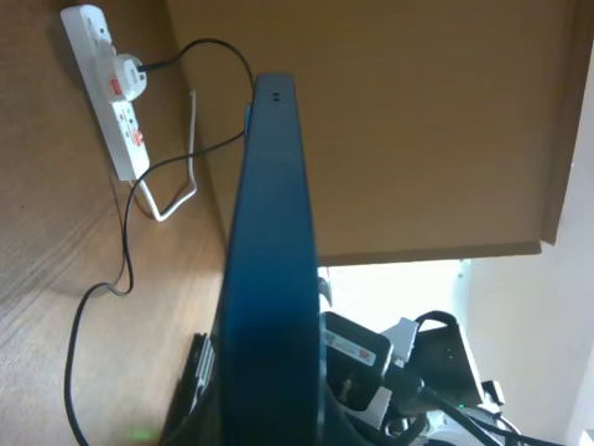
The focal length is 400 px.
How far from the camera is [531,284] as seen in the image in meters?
3.05

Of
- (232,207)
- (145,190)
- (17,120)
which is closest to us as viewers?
(17,120)

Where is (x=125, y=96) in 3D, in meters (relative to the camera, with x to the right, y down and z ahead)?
(-0.198, -0.147, 0.454)

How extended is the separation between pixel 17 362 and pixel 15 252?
90mm

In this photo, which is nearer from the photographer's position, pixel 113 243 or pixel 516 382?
pixel 113 243

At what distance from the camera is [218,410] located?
65 millimetres

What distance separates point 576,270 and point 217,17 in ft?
10.41

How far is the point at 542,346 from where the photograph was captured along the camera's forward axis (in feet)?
10.72

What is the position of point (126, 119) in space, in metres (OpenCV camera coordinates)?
(-0.216, -0.131, 0.500)

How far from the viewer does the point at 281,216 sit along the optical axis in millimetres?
79

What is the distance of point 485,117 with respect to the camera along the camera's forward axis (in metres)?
0.84

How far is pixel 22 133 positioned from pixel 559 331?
3.77m

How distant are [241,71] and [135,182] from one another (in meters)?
0.40

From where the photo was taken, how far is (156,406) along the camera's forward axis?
1.785 feet

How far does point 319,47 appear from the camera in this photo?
0.79m

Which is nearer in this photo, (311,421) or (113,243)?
(311,421)

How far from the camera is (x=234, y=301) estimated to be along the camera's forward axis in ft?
0.21

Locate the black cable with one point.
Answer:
(125, 248)
